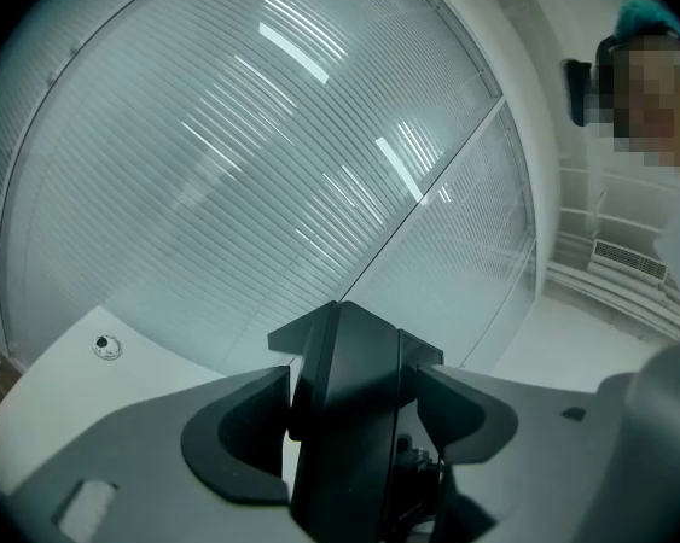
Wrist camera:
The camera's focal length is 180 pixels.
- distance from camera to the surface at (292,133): 0.338m
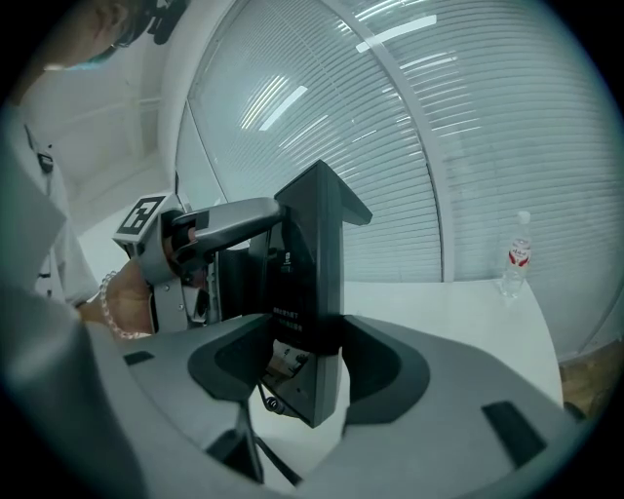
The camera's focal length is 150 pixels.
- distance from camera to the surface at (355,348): 0.073m
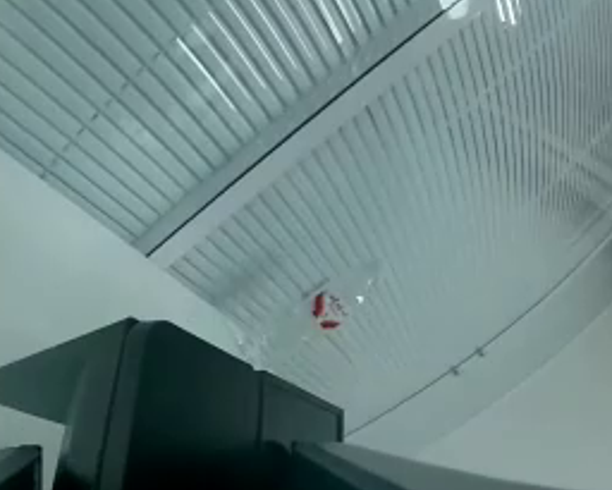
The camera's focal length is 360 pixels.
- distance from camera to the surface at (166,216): 0.417m
